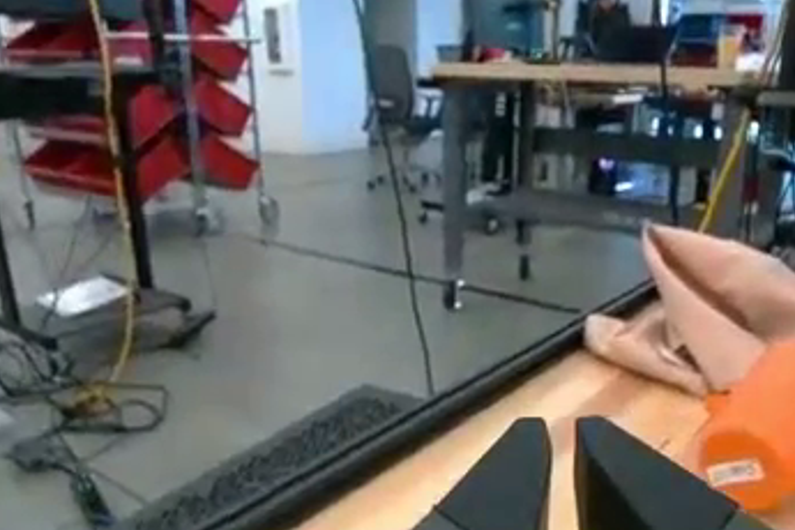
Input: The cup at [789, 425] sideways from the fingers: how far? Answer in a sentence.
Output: The horizontal offset in the image from the tool tip to the cup at [789, 425] is 150 mm right.
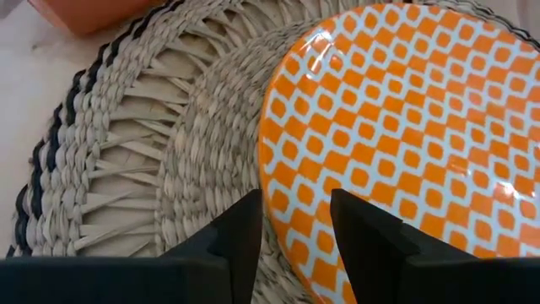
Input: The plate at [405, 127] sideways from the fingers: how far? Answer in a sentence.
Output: The horizontal offset in the image from the tool tip to the plate at [405, 127] is 68 mm right.
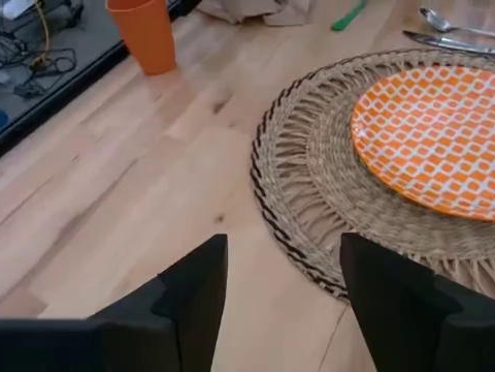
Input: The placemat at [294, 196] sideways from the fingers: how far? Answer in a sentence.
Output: The horizontal offset in the image from the tool tip to the placemat at [294, 196] is 29 mm right.
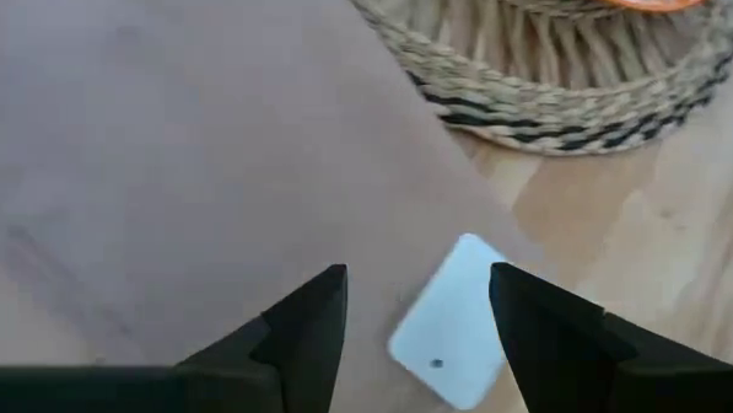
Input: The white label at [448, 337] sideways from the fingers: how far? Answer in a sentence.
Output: The horizontal offset in the image from the tool tip to the white label at [448, 337] is 13 mm right.
